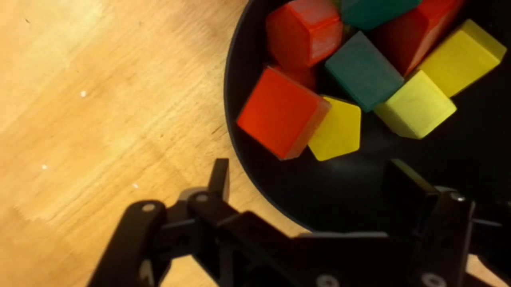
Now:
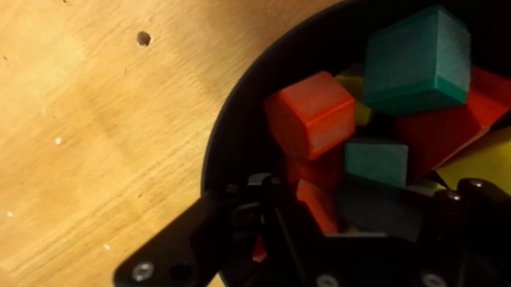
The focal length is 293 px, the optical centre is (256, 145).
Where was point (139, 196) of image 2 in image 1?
[161, 136]
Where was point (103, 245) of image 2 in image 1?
[132, 184]
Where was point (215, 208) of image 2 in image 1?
on the gripper
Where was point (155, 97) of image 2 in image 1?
[168, 43]
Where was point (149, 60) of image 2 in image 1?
[161, 10]
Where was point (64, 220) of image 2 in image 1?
[94, 166]
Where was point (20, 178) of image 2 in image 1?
[51, 132]
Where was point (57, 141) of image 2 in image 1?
[82, 93]
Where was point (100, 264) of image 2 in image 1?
[130, 202]
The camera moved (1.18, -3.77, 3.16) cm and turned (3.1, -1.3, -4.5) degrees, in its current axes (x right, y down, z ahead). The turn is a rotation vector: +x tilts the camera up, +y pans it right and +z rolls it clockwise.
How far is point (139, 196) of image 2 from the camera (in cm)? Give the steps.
Same point in image 1: (161, 136)
Lens distortion: small
With the camera's turn undone = (161, 136) rotated by (-3.1, 1.3, 4.5) degrees = (169, 145)
Shift in y = 145 − 196 = -51 px
Pixels from centre = 145 − 145 = 0 px
Depth = (focal length × move down − pixels from centre × move ahead) ÷ shift = (293 × (-3.77) − 0 × 3.16) ÷ (-51) = (-1104.61 − 0) ÷ (-51) = -1104.61 ÷ (-51) = 21.7 cm
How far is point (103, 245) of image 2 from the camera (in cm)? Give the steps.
Same point in image 1: (132, 184)
Lens distortion: small
With the camera's turn undone = (132, 184) rotated by (-3.1, 1.3, 4.5) degrees = (136, 190)
Shift in y = 190 − 245 = -55 px
Pixels from centre = 190 − 145 = 45 px
Depth = (focal length × move down − pixels from centre × move ahead) ÷ shift = (293 × (-3.77) − 45 × 3.16) ÷ (-55) = (-1104.61 − 142.2) ÷ (-55) = -1246.81 ÷ (-55) = 22.7 cm
